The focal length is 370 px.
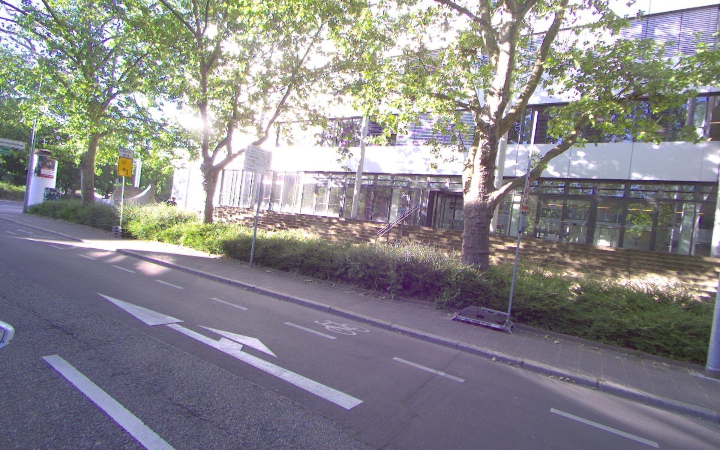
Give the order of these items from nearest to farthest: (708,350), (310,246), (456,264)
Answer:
(708,350)
(456,264)
(310,246)

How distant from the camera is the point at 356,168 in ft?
82.6

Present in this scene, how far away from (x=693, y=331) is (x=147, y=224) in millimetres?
16757

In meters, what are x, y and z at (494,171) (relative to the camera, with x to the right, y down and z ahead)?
(3.09, -1.44, 8.65)

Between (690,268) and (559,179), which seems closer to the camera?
(690,268)

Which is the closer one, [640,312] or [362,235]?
[640,312]

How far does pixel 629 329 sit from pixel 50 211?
2557cm

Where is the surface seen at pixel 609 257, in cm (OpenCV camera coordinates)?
(904, 77, 1351)

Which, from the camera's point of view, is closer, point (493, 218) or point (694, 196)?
point (493, 218)

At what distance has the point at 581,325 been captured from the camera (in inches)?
282

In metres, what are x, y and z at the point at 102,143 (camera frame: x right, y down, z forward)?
(-14.60, -4.98, 20.82)

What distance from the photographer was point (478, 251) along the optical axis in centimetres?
861

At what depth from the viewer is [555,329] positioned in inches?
283

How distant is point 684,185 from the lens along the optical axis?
17.8 metres

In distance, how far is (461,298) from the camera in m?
8.11

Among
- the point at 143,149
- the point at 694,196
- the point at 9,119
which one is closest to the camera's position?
the point at 694,196

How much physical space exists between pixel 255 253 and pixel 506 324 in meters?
7.74

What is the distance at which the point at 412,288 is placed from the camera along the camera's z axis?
29.0 feet

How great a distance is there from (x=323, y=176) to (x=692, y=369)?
26.2 m

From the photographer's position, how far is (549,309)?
7.29 m

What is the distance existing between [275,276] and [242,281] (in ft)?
4.39

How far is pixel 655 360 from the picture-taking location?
20.6 feet

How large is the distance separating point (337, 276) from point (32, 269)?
649 cm
